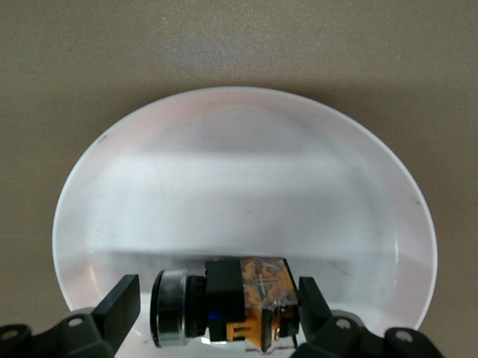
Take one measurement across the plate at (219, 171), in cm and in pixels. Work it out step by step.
Physical size ≈ 17.0 cm
Opposite edges: (53, 248), (420, 192)
Apparent size = √((420 - 53)² + (248 - 192)²) = 371 px
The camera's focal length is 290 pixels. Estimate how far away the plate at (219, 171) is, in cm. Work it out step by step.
Distance = focal length × physical size / apparent size = 290 × 17.0 / 371 = 13.3 cm
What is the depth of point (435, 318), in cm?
16.2
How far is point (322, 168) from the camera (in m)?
0.136
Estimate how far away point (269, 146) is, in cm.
13.5
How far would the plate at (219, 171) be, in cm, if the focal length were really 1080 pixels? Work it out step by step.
Distance = focal length × physical size / apparent size = 1080 × 17.0 / 371 = 49.5 cm
